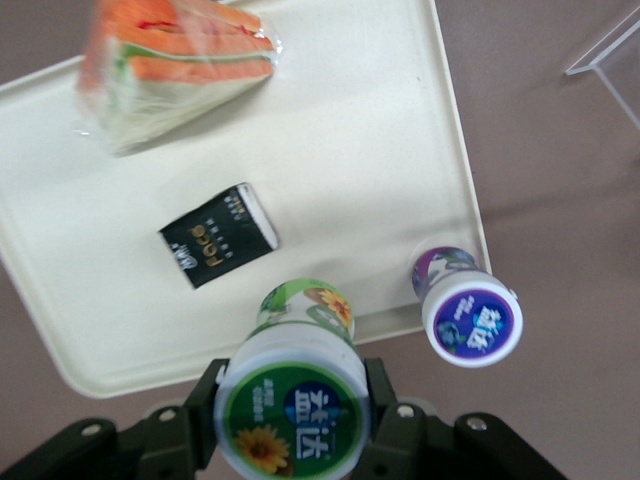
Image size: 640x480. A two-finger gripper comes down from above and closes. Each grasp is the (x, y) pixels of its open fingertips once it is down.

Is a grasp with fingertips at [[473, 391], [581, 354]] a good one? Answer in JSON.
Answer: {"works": false, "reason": "misses"}

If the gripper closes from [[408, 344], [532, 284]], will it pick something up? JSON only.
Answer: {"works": true}

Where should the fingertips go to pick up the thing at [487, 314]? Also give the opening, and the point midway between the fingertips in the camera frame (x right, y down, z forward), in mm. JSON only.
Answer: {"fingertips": [[409, 329], [516, 275]], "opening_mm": 76, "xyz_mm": [89, 41, 250]}

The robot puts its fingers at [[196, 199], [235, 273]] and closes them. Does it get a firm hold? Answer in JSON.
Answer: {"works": true}

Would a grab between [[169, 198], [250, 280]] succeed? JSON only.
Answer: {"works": true}

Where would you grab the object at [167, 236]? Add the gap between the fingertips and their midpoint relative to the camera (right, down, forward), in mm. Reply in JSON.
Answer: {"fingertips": [[198, 189], [248, 273]], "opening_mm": 76, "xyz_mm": [-78, -6, 302]}

